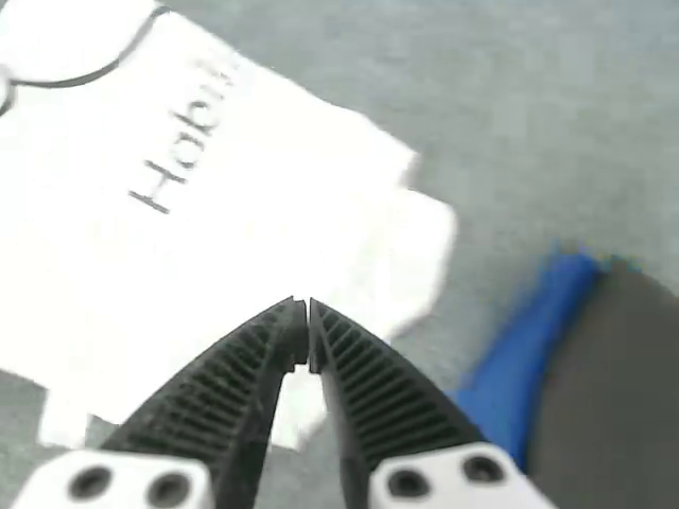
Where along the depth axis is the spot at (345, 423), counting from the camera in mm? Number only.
91
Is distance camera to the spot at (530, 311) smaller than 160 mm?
no
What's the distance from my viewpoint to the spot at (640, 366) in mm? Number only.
201
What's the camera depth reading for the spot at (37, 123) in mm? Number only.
189
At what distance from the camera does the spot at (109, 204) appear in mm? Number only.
196
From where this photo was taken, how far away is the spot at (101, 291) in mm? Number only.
200
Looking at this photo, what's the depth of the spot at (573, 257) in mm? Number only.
214
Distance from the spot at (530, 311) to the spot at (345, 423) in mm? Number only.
144
